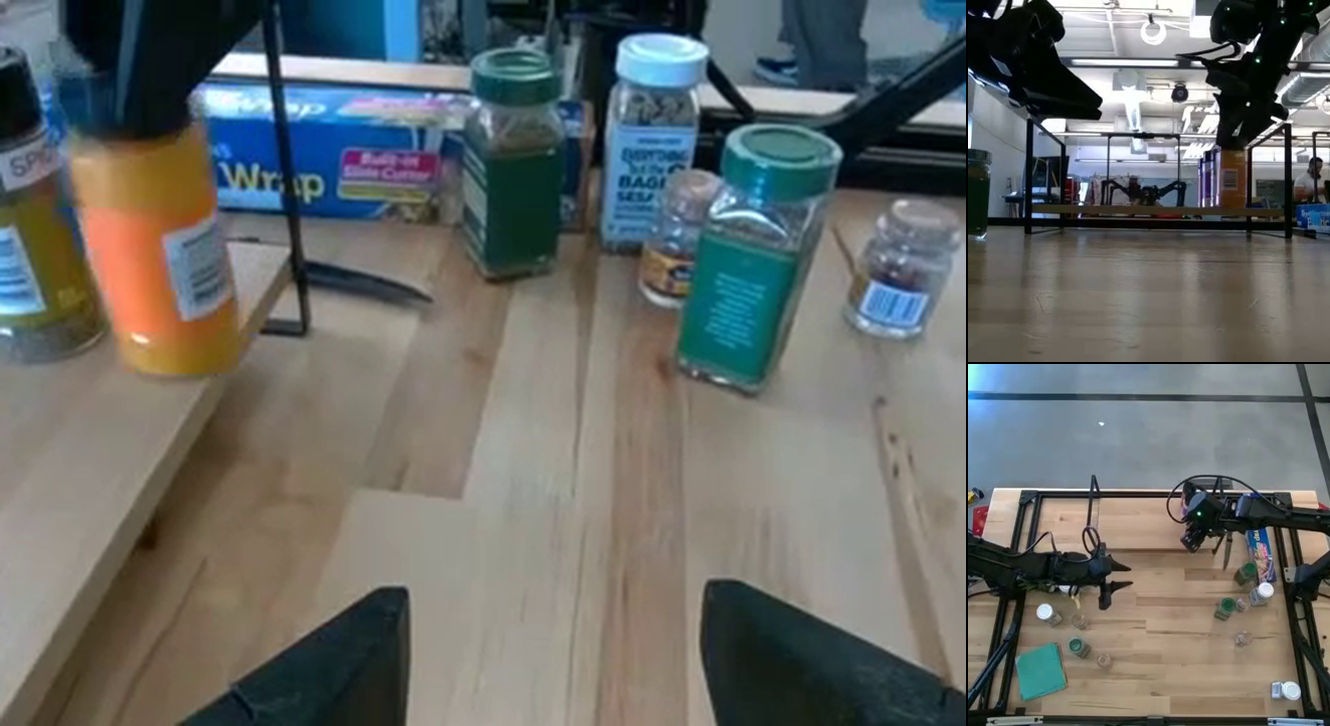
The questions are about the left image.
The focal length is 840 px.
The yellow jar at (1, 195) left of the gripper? yes
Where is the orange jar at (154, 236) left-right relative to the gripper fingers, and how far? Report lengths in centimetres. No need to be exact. 12 centimetres left
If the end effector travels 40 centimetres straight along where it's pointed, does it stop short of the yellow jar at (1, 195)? no
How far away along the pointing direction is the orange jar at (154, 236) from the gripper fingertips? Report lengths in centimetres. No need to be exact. around 20 centimetres
